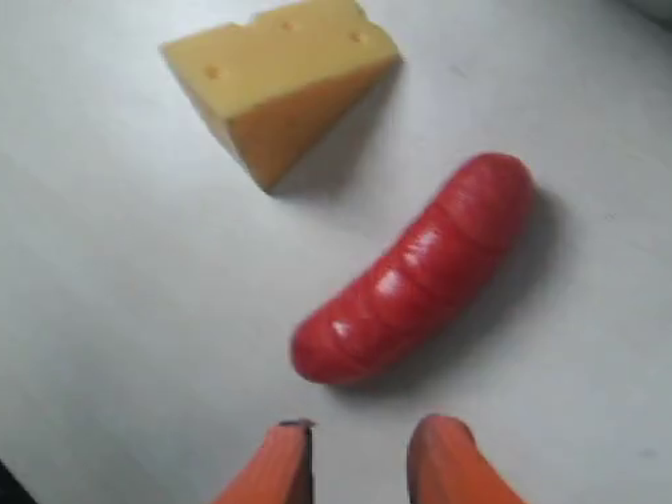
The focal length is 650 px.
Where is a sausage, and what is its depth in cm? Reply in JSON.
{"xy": [418, 267], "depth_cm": 18.6}
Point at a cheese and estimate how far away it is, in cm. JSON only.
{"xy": [279, 80], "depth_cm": 19.9}
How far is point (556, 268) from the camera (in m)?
0.20
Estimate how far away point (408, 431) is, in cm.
21.1
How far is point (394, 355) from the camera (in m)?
0.20
